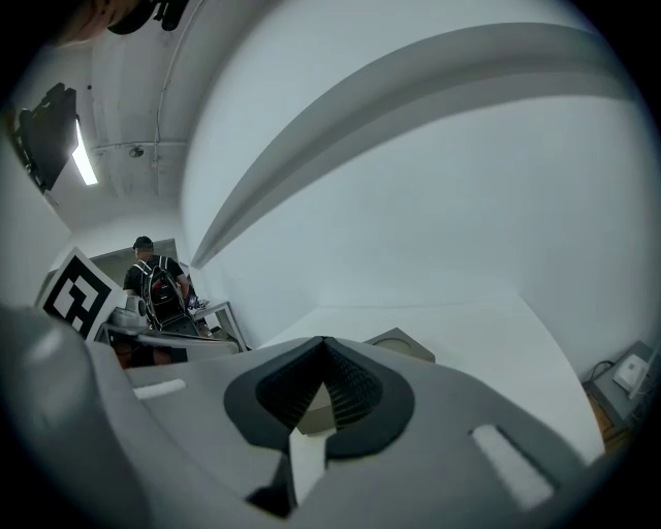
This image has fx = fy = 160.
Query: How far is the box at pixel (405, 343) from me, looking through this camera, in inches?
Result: about 10.7 inches
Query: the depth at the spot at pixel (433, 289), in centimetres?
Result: about 45.1 centimetres
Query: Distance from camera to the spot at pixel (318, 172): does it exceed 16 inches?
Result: yes
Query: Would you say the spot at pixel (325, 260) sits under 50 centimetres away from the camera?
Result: no
